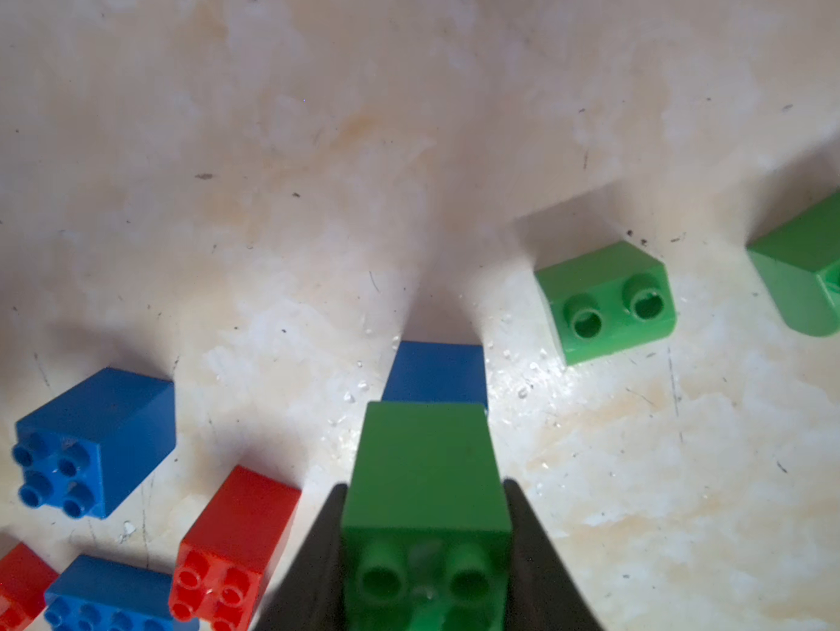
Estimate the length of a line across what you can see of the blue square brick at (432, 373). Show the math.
Real size: about 3.2 cm
Edge pixels: (391, 370), (485, 377)
Apparent size = sqrt((485 - 391)^2 + (377 - 370)^2) = 94 px
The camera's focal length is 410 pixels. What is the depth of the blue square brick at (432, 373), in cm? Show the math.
Distance = focal length * real size / apparent size = 410 * 3.2 / 94 = 14.0 cm
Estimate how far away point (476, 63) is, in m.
0.129
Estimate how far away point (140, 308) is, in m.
0.167
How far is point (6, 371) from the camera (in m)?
0.184
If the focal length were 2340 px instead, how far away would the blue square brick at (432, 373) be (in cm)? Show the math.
Distance = focal length * real size / apparent size = 2340 * 3.2 / 94 = 79.7 cm
